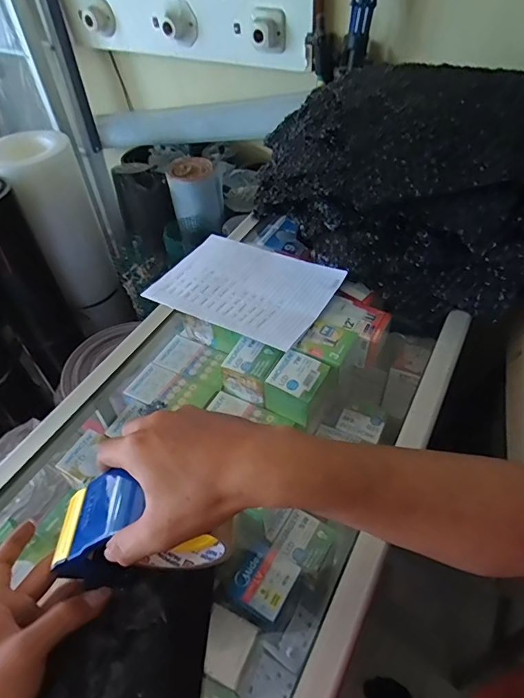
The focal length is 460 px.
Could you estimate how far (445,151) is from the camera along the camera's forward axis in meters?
0.588

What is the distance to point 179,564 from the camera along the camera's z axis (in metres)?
0.358

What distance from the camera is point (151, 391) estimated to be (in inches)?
24.87

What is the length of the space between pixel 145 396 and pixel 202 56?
109.5 cm

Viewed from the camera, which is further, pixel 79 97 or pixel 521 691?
pixel 79 97

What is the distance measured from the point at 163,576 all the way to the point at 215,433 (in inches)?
5.98

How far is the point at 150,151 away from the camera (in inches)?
54.12

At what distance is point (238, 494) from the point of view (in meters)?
0.269

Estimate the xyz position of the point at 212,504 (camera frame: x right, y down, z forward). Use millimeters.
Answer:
(-29, 91, 269)

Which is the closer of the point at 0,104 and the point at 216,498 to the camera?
the point at 216,498

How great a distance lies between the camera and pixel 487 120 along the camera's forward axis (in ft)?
1.974

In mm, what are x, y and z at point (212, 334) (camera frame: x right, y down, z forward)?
(-72, -21, 657)

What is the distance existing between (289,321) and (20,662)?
0.442 m

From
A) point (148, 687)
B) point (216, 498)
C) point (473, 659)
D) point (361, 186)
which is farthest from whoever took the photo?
point (473, 659)

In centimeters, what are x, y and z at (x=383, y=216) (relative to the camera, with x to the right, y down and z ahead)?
(16.3, -17.8, 61.3)

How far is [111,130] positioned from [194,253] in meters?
1.181

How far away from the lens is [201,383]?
0.639 metres

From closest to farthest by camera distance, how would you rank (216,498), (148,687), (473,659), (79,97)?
(216,498) → (148,687) → (473,659) → (79,97)

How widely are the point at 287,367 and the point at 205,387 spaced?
130 mm

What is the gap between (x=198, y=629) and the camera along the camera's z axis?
0.354 meters

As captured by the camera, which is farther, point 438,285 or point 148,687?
point 438,285

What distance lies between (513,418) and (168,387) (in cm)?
44.3

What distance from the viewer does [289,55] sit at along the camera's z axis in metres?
1.141
